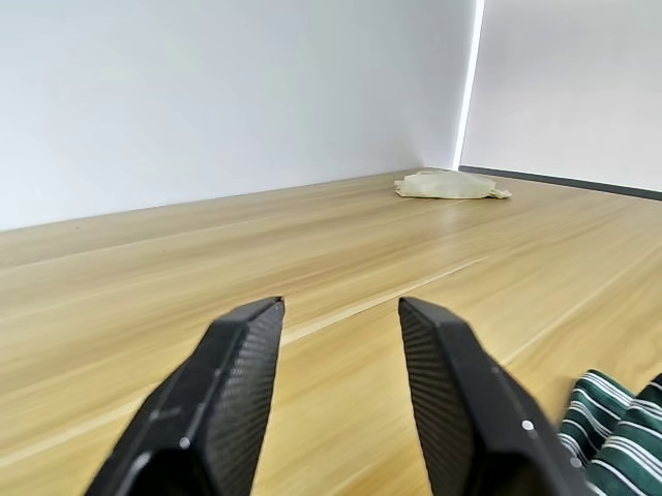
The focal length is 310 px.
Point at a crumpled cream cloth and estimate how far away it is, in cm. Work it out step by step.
Pixel: (450, 185)
Opposite edges: (394, 183), (497, 183)
Size in pixels = 497 - 394 = 103 px
Real size: about 20.2 cm
Depth = focal length * real size / size in pixels = 310 * 20.2 / 103 = 60.8 cm
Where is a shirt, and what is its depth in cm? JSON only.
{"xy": [621, 424], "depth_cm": 17.3}
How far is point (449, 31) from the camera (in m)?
0.803
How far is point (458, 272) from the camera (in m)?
0.362
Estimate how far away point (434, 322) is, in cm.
7.3
